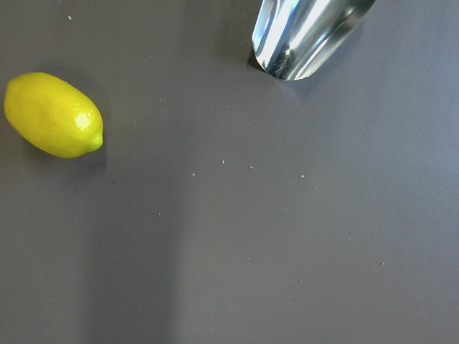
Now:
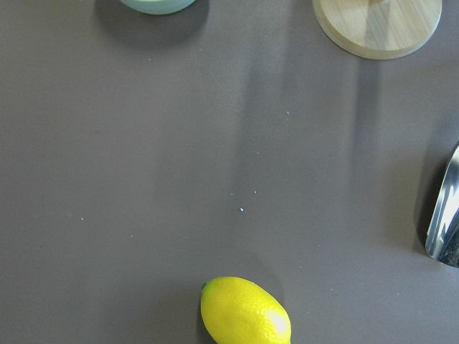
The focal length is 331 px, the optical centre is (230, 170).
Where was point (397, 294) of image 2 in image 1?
[227, 106]
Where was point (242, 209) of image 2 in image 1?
[70, 17]
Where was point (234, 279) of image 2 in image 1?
[40, 74]
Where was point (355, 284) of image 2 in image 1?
[185, 96]
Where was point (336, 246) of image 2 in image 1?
[168, 58]
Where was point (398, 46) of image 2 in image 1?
out of view
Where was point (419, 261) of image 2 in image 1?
[253, 74]
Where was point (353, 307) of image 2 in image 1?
[182, 118]
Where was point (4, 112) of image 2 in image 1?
out of view
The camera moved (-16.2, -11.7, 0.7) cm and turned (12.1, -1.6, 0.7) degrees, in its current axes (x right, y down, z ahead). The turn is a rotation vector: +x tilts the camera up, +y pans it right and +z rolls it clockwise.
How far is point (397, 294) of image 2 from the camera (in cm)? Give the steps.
Match in image 1: (227, 106)
Lens distortion: small
Without the rotation = (227, 106) rotated by (-12.1, 1.6, -0.7) degrees = (236, 177)
Shift in x = 236 - 397 = -161 px
Pixels from centre = 236 - 230 = 6 px
Depth = (focal length · move right - pixels from centre · move ahead) / shift = (331 · (-16.2) - 6 · 0.7) / (-161) = (-5362.2 - 4.2) / (-161) = -5366.4 / (-161) = 33.3 cm
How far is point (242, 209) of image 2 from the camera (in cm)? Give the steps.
Match in image 1: (70, 17)
Lens distortion: small
Without the rotation = (70, 17) rotated by (-12.1, 1.6, -0.7) degrees = (90, 98)
Shift in x = 90 - 242 = -152 px
Pixels from centre = 90 - 230 = -140 px
Depth = (focal length · move right - pixels from centre · move ahead) / shift = (331 · (-16.2) - (-140) · 0.7) / (-152) = (-5362.2 - (-98)) / (-152) = -5264.2 / (-152) = 34.6 cm
